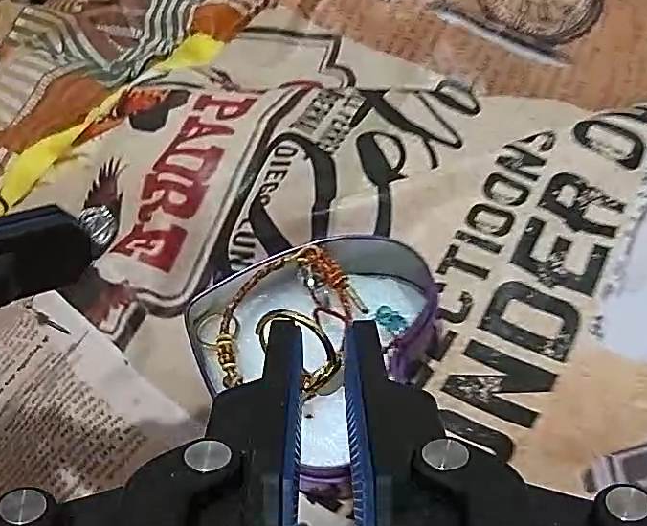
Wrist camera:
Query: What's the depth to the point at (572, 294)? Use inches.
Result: 9.5 inches
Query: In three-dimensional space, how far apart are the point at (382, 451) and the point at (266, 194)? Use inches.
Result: 8.8 inches
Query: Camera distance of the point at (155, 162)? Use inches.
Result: 12.4 inches
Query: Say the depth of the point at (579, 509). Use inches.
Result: 2.9 inches
